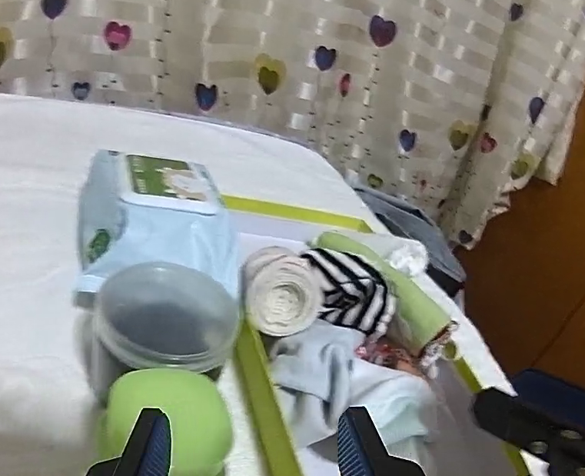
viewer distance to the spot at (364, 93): 0.957 m
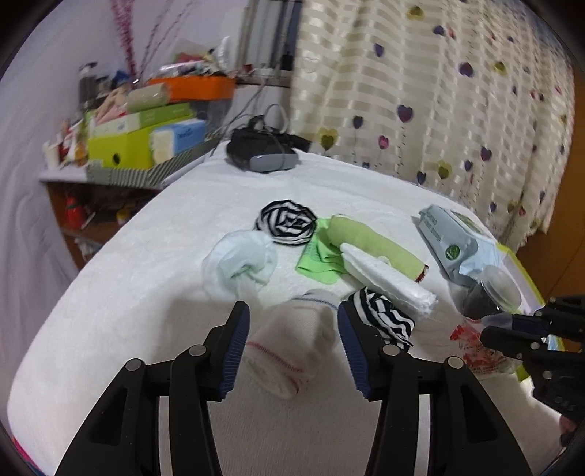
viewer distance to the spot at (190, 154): 0.435 m
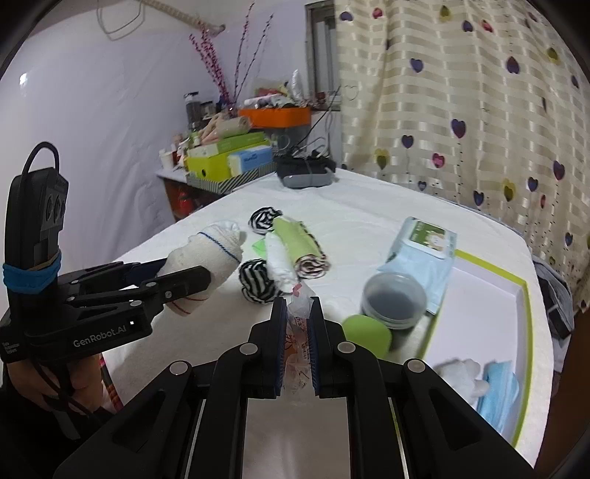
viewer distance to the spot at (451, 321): 0.228 m
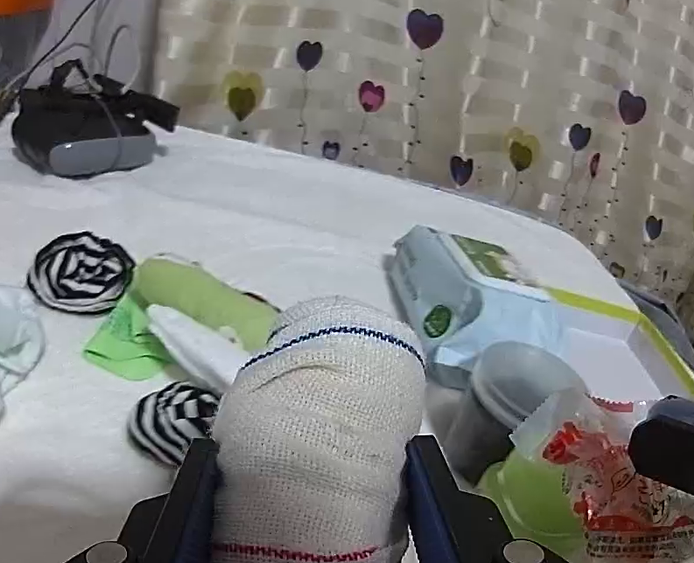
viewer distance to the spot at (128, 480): 0.218 m
